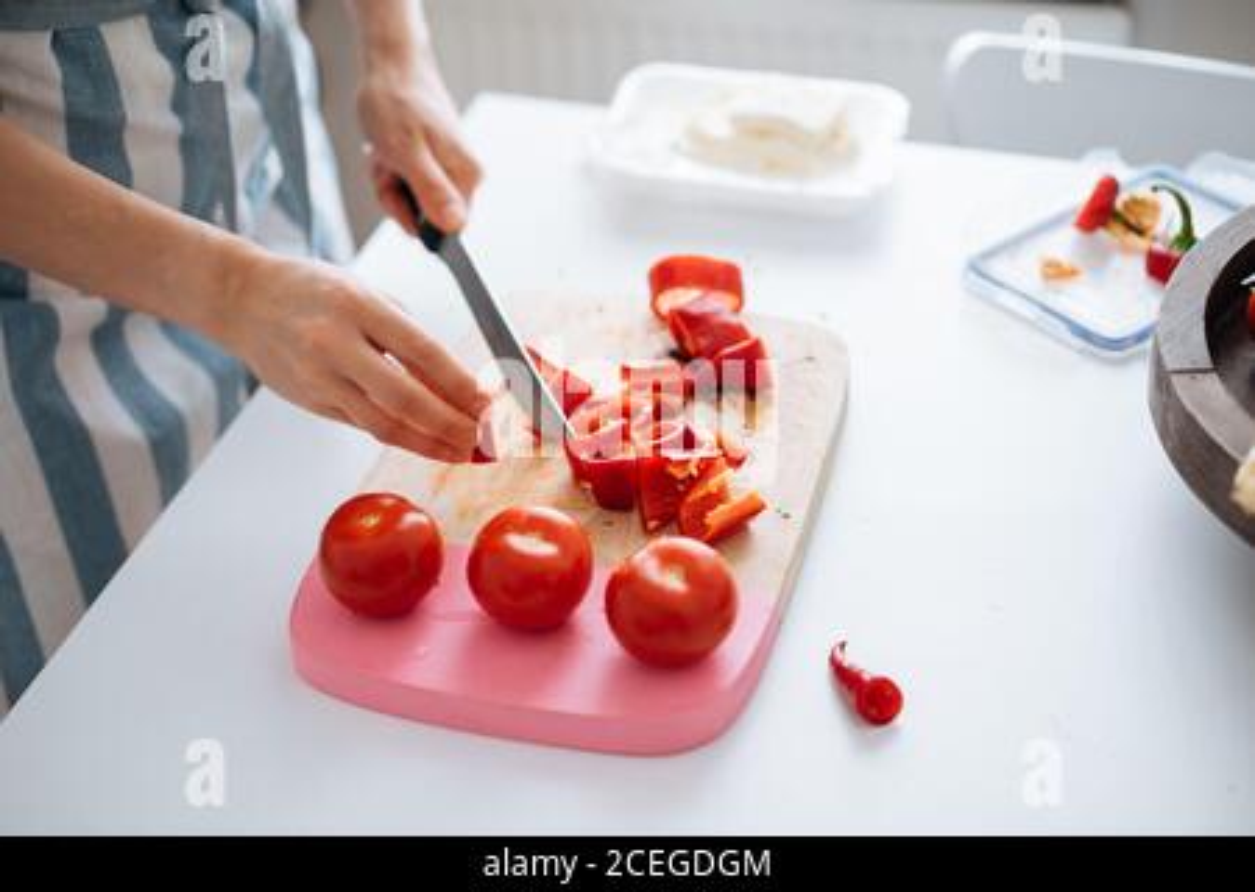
closer to camera: the white cheese in container seen at 771,132 or the whole red tomato seen at 670,600?
Options: the white cheese in container | the whole red tomato
the whole red tomato
how long the plastic container seen at 698,182 is?
Options: 0.21 meters | 0.32 meters | 0.14 meters
0.21 meters
Any idea how wide the whole red tomato seen at 670,600 is?
Options: 0.04 meters | 0.03 meters | 0.07 meters
0.07 meters
